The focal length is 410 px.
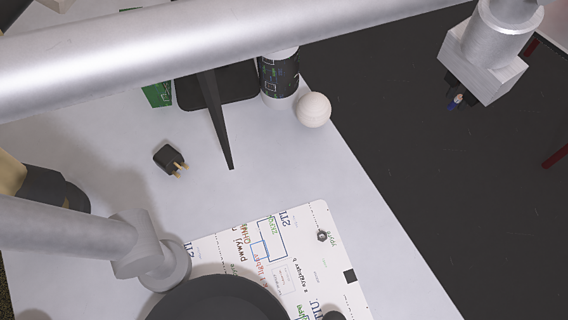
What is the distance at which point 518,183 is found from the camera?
1.505 m

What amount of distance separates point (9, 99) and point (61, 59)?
0.036 metres

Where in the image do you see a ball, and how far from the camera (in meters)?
(313,109), 0.730 meters

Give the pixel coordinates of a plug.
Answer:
(170, 160)

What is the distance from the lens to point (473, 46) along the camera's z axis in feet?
1.598

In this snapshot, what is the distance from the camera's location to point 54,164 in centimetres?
76.3

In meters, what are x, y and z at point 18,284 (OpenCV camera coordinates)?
(-0.435, 0.204, 0.668)

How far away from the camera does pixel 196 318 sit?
2.075 ft

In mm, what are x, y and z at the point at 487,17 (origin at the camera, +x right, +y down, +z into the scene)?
(224, -157, 449)

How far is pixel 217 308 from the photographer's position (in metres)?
0.638

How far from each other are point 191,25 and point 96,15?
80.7 centimetres

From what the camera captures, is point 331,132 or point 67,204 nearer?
point 67,204

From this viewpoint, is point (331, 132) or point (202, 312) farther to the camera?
point (331, 132)

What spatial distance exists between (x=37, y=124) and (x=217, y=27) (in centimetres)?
70.2

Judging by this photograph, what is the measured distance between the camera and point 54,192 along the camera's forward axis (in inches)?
24.39

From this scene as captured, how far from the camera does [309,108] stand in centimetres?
73.2

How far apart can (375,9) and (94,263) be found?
60.9 centimetres

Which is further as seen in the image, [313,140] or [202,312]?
[313,140]

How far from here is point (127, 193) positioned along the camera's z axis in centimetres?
73.4
